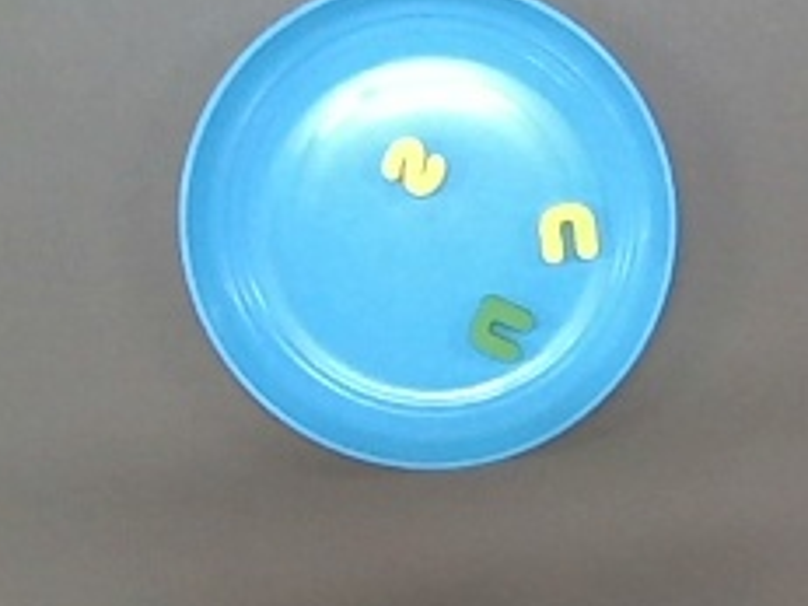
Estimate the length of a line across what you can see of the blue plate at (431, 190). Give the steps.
Real size ≈ 19.6 cm
Edges: (183, 222), (676, 222)
Size in pixels = 676 − 183 = 493 px
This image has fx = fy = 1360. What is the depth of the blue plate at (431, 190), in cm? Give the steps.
Distance = focal length × real size / size in pixels = 1360 × 19.6 / 493 = 54.1 cm
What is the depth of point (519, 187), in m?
0.559
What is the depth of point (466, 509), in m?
0.586
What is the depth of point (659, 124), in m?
0.565
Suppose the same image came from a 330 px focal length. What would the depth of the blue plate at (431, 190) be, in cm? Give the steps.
Distance = focal length × real size / size in pixels = 330 × 19.6 / 493 = 13.1 cm
